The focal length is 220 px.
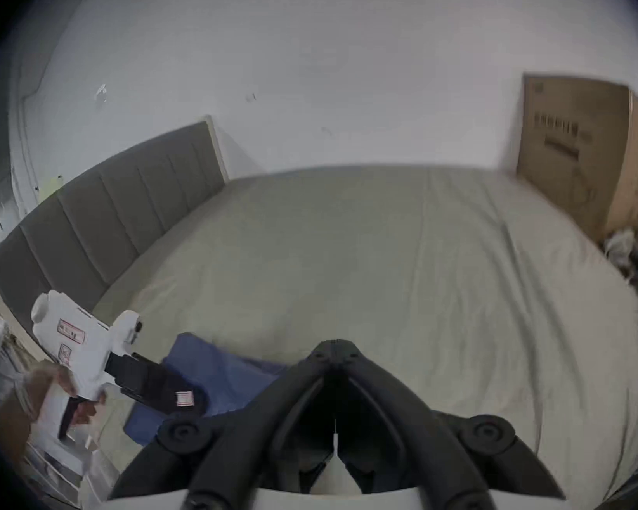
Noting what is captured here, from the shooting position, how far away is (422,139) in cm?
78.6

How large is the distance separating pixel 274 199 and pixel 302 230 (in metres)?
0.259

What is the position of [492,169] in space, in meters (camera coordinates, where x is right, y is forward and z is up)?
(0.782, 0.744, 0.391)

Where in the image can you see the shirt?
(226, 369)

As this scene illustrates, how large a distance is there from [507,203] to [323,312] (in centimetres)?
64.7

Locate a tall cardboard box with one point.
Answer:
(576,146)

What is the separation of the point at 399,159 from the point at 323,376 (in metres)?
0.982

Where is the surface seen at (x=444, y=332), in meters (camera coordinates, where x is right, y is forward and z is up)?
(0.171, 0.259, -0.108)

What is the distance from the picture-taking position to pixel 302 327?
311mm

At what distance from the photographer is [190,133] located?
0.793 metres

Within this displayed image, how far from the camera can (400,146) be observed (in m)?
0.831

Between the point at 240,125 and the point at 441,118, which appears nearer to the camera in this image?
the point at 441,118

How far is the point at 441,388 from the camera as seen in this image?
7.96 inches

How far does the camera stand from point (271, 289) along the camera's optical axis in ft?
1.261

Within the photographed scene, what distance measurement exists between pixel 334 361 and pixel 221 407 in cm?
22.2

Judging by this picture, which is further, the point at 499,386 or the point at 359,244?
the point at 359,244

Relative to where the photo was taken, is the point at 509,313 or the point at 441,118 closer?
the point at 509,313

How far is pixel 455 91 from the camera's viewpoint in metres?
0.613

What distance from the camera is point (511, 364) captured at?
0.189 meters
